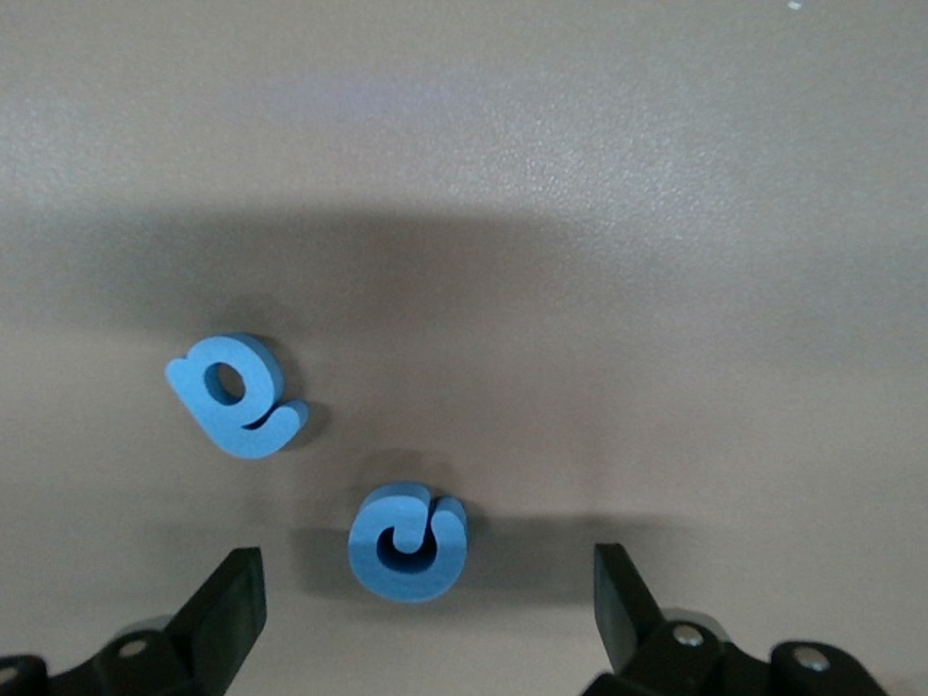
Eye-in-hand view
Question: Counting items across the picture from one side, which side, left or right, should you count from for the smaller blue letter at (250, 427) to be counted after the small blue letter at (408, 543)?
(a) right (b) left
Answer: (a) right

Question: If this shot were displayed mirrored, like a selfie preview, is the small blue letter at (408, 543) on the left or right of the smaller blue letter at (250, 427)?
(a) right (b) left
Answer: (b) left

Question: A curtain is raised over the photo from its bottom edge. Which of the small blue letter at (408, 543) or the smaller blue letter at (250, 427) gets covered first?
(a) the smaller blue letter (b) the small blue letter
Answer: (b) the small blue letter

